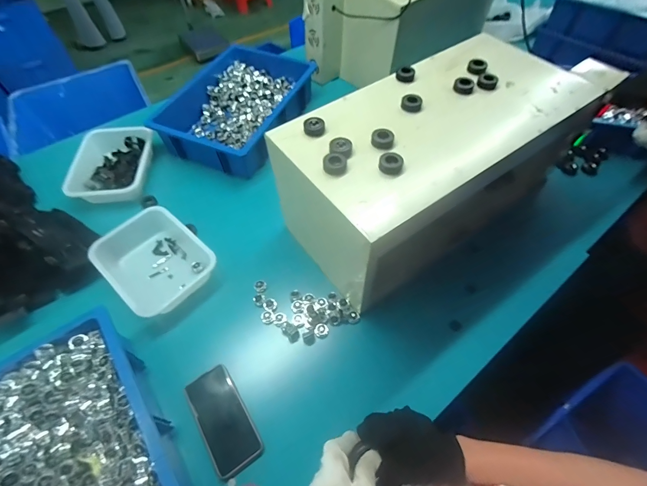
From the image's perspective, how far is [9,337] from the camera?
27.90 inches

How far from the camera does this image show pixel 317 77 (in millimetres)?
1176

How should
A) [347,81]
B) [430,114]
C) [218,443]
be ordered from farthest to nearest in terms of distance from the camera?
[347,81]
[430,114]
[218,443]

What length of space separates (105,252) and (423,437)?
76.6 cm

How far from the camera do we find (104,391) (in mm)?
512

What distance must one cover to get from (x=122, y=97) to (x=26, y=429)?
5.289 ft

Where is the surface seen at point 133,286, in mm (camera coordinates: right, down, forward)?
(-422, 96, 714)

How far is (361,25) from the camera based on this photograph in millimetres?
1060

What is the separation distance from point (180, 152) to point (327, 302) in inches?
24.94

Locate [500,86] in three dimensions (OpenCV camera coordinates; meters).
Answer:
(0.369, -0.326, 0.669)

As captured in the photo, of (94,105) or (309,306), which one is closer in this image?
(309,306)

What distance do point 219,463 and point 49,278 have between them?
547mm

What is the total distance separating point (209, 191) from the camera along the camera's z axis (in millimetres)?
947

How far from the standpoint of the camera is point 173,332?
0.718m

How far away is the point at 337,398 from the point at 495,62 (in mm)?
830

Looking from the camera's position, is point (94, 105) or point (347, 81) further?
point (94, 105)

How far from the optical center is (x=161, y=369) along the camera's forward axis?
694 mm

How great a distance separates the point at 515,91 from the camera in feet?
2.140

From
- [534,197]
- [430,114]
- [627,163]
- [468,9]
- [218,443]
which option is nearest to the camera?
[218,443]

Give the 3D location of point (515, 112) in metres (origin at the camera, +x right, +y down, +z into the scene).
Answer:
(0.370, -0.251, 0.619)

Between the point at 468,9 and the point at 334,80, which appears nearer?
the point at 334,80

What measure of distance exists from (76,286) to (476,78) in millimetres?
980

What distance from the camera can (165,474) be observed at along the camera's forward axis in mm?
435
